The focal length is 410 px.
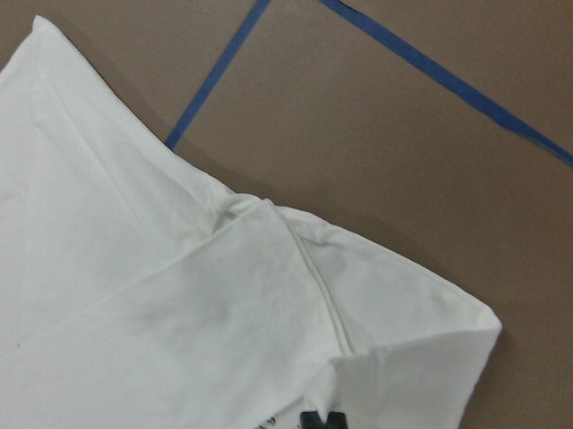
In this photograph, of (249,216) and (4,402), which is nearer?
(249,216)

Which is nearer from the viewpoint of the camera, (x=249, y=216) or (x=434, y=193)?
(x=434, y=193)

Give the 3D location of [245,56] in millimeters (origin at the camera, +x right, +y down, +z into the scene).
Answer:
(-32, -121, 319)

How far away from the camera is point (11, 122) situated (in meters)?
0.40

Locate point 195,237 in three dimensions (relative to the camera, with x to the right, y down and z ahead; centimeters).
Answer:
(-7.3, 1.9, 32.8)

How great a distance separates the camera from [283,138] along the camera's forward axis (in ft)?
1.01

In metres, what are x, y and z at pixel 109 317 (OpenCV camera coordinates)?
(-0.153, 0.090, 0.357)

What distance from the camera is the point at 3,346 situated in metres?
0.40

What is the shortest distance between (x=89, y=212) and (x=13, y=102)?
145 mm

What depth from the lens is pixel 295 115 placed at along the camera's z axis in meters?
0.31

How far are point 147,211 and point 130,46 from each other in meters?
0.14

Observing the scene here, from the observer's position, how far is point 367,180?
0.29 metres

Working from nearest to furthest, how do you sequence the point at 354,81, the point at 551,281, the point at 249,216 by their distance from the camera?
the point at 551,281, the point at 354,81, the point at 249,216

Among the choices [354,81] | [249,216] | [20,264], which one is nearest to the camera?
[354,81]

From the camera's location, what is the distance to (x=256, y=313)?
0.31 m

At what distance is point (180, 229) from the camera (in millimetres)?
331

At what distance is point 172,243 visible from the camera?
0.33 metres

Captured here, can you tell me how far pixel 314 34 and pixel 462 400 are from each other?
0.27 metres

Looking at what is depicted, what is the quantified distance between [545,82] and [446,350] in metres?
0.18

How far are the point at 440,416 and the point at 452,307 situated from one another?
0.217 feet

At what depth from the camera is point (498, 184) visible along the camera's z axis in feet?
0.86

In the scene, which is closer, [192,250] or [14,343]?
[192,250]

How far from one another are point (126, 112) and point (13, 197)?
0.15 metres
